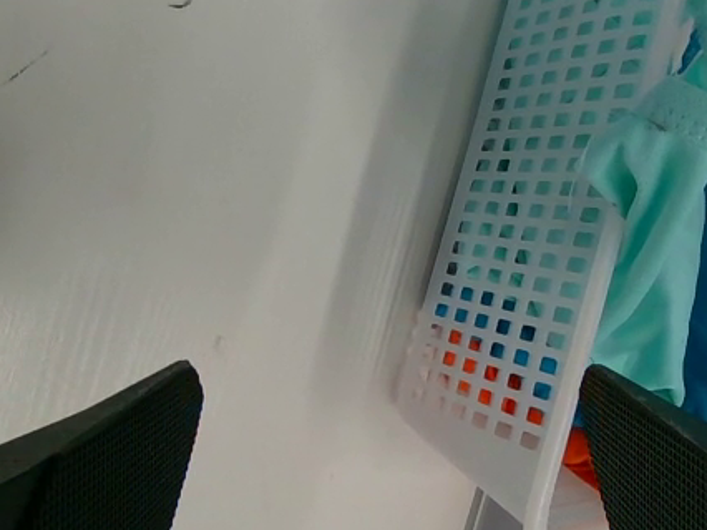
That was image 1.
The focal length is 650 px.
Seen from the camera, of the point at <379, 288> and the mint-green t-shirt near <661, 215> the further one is the point at <379, 288>.
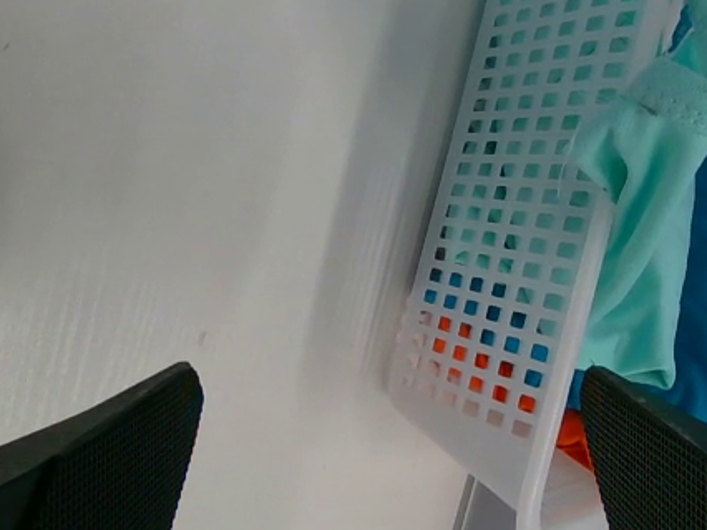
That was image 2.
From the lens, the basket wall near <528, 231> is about 26.5 cm away.
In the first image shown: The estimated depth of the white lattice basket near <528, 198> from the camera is 28.2 cm.
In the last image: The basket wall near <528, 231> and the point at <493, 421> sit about 7.9 cm from each other.
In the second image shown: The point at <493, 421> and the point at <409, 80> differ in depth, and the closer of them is the point at <493, 421>.
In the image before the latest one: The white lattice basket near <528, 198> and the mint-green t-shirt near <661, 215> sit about 7.4 cm from each other.
